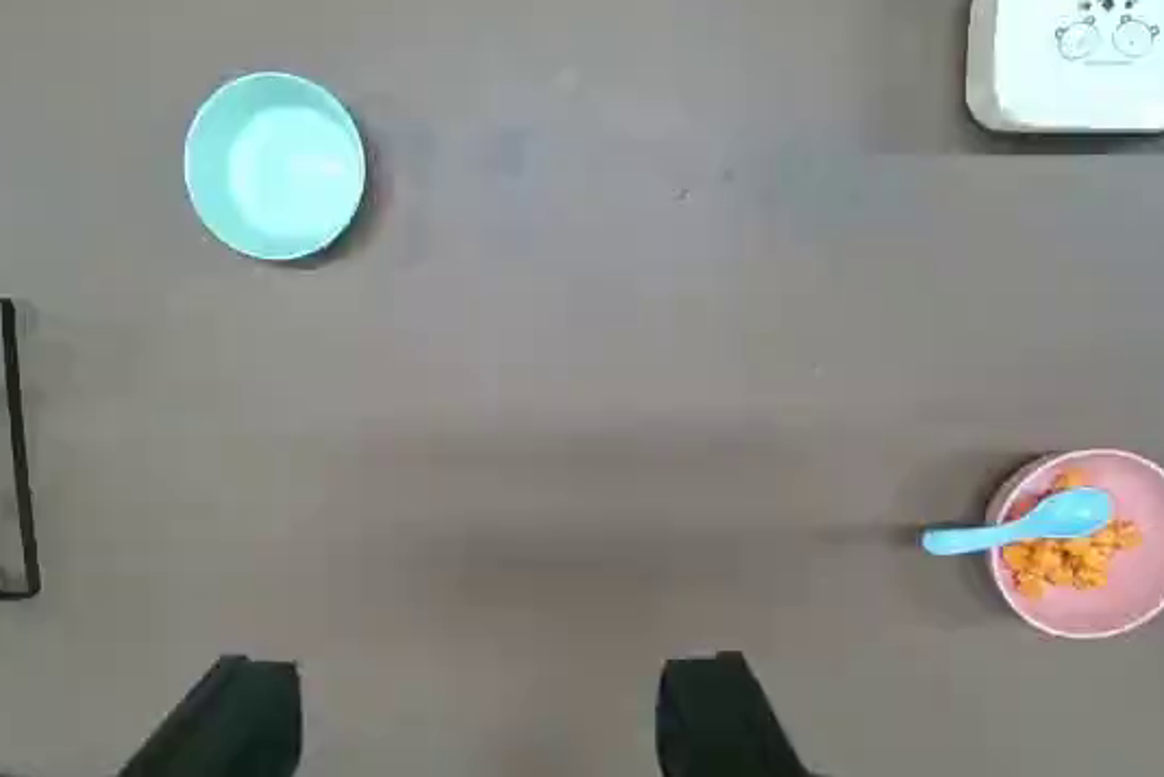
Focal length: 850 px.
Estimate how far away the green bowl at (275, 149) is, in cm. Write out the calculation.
Physical span ≈ 12.1 cm
Opposite edges: (275, 72), (275, 260)
Apparent span = 260 - 72 = 188 px
Depth = focal length * physical span / apparent span = 850 * 12.1 / 188 = 54.7 cm
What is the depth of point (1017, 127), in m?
0.533
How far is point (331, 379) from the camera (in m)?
0.617
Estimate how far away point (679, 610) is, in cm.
64.3
